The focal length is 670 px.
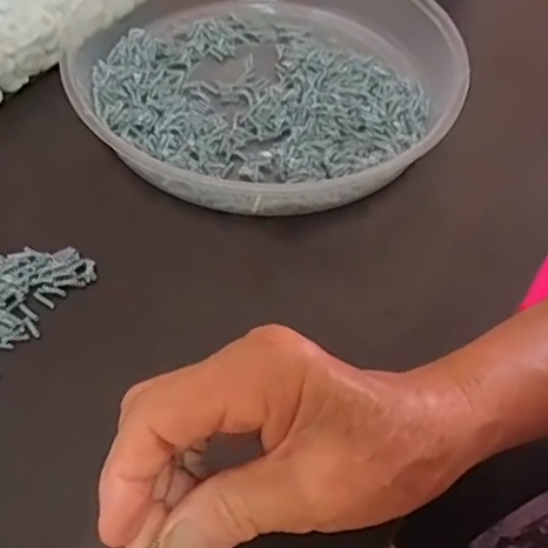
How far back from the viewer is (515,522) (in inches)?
17.97

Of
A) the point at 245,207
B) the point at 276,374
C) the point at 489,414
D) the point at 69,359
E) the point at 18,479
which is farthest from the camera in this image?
the point at 245,207

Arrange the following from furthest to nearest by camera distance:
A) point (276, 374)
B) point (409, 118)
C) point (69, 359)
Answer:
point (409, 118), point (69, 359), point (276, 374)

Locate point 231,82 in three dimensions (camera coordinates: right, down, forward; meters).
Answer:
(-0.027, -0.122, 0.441)

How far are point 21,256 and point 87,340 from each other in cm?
6.1

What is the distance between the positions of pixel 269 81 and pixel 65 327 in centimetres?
21.3

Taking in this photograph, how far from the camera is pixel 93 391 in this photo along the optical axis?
1.022 feet

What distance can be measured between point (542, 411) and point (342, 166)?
19.4cm

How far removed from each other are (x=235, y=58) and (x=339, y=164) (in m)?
0.124

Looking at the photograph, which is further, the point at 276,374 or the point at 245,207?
the point at 245,207

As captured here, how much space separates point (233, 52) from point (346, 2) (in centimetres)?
9.7

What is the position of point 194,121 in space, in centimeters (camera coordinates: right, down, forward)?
(-4.8, -9.1, 41.1)

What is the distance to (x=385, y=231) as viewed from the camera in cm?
36.9

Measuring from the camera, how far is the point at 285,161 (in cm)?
39.7

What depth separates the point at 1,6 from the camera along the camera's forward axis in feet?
1.431

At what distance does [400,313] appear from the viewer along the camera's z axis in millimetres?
340

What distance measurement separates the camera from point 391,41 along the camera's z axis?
18.71 inches

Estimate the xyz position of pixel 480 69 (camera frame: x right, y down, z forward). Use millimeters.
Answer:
(244, -240, 806)

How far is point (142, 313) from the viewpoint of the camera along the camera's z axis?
0.334m

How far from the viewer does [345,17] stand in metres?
0.495

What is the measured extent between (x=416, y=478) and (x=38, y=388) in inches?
7.34

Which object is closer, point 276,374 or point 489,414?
point 276,374
